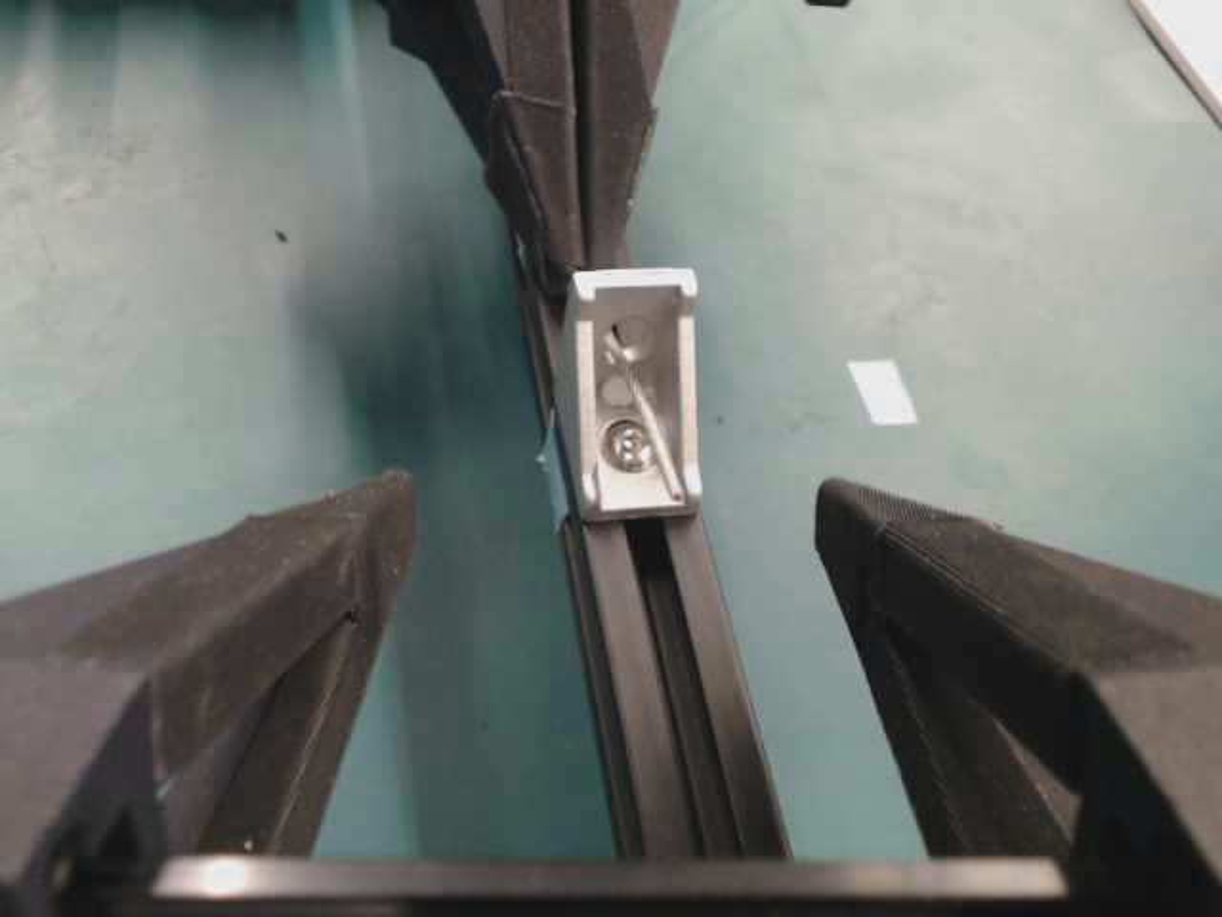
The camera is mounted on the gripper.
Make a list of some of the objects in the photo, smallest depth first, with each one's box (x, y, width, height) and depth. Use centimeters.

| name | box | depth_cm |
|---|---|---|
| silver metal bracket | [556, 269, 147, 253] | 19.3 |
| white paper piece | [848, 361, 70, 65] | 26.2 |

